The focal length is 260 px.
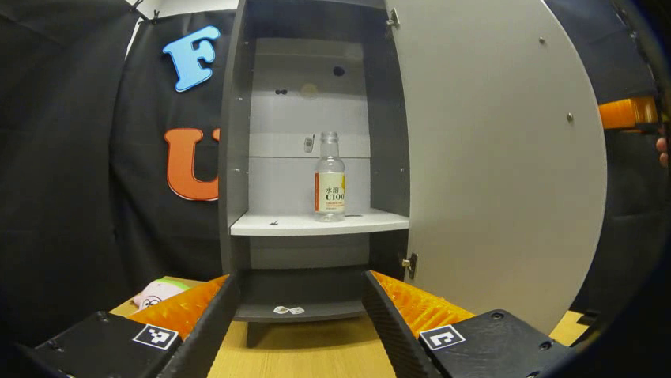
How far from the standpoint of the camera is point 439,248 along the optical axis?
38.6 cm

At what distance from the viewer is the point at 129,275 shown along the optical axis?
0.691 m

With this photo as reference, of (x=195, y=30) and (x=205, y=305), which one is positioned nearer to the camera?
(x=205, y=305)

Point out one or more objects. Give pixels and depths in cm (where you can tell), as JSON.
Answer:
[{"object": "cabinet", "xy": [310, 147], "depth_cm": 67.7}, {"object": "clear bottle", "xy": [330, 176]}, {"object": "wooden table", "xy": [310, 376]}, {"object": "small white tag", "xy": [284, 310], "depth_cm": 43.1}]

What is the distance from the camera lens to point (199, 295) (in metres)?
0.113

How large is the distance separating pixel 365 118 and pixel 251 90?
340mm

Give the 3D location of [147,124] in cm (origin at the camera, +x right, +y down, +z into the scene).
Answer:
(-68.0, -25.1, 70.5)

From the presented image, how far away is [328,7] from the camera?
1.451 ft

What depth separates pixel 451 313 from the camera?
99 mm

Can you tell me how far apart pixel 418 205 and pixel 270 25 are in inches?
24.54

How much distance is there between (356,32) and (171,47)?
76.2cm

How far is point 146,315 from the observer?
79 millimetres

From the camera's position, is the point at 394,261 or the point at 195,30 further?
the point at 195,30

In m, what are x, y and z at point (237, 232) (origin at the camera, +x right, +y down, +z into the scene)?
(-0.157, 0.083, 0.386)

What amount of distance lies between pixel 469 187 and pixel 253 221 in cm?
37.0

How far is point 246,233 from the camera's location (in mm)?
386

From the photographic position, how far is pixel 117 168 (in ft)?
2.192

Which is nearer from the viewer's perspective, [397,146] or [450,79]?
[450,79]
